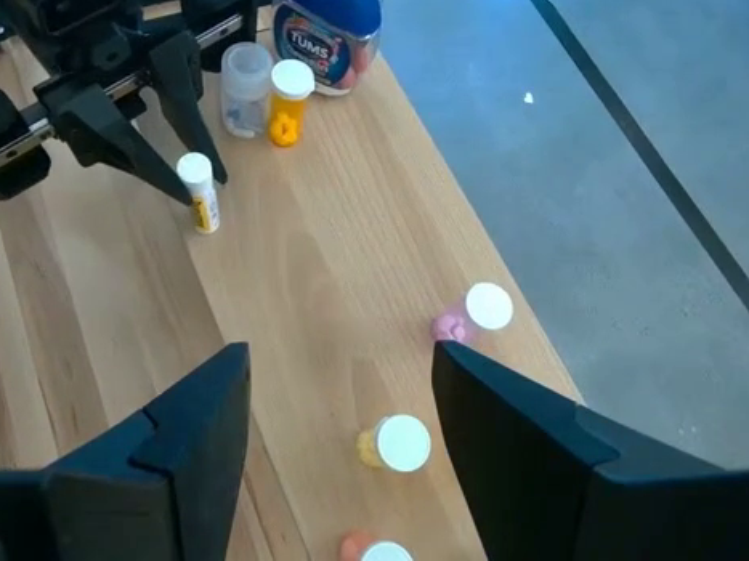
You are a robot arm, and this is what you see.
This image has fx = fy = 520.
width of the pale translucent cap seen at (488, 302)?
Answer: Just about 2.6 cm.
Which is nearer to us in this shot, the blue-topped bottle seen at (327, 23) or the pale translucent cap seen at (488, 302)?
Answer: The pale translucent cap is the nearer one.
